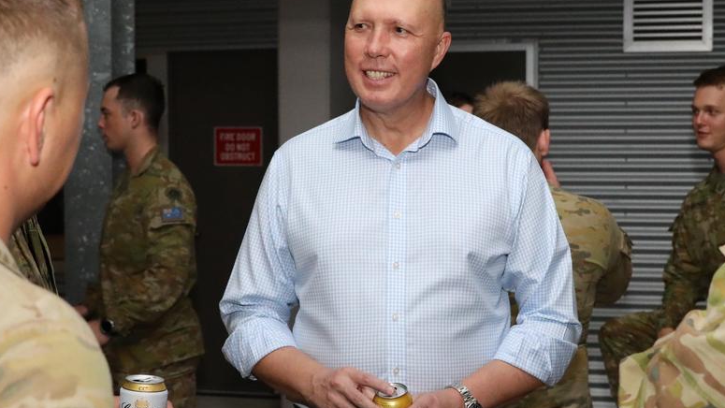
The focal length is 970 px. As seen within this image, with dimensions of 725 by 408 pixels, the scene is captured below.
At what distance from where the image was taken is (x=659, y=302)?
5.96 metres

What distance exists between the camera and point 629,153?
237 inches

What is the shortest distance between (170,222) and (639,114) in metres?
3.20

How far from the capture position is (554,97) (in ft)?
20.0

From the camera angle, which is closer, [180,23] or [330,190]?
[330,190]

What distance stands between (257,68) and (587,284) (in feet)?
13.4

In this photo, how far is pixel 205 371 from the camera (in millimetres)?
7190

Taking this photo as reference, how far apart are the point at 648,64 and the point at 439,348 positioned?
13.7 feet

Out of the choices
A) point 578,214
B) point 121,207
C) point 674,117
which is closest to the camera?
point 578,214

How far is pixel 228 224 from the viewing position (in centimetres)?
698

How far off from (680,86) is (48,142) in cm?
537

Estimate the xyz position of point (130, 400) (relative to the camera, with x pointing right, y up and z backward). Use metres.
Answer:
(-0.39, -0.33, -1.65)

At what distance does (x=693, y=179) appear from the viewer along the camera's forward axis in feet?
19.4

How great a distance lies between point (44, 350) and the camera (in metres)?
0.95

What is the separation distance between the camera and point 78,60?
3.69 ft

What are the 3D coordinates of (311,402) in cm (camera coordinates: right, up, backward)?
(-11, -45, -221)

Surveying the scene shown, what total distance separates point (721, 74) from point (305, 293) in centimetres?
304

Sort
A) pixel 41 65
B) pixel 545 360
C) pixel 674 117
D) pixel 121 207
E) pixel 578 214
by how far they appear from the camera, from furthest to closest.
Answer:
1. pixel 674 117
2. pixel 121 207
3. pixel 578 214
4. pixel 545 360
5. pixel 41 65

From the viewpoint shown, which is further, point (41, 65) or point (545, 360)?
point (545, 360)

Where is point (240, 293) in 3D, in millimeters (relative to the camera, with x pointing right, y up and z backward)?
(-301, -221, -2433)

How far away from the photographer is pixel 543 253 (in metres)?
2.36

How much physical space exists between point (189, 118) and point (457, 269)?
5042 mm

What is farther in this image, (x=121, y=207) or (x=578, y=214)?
(x=121, y=207)
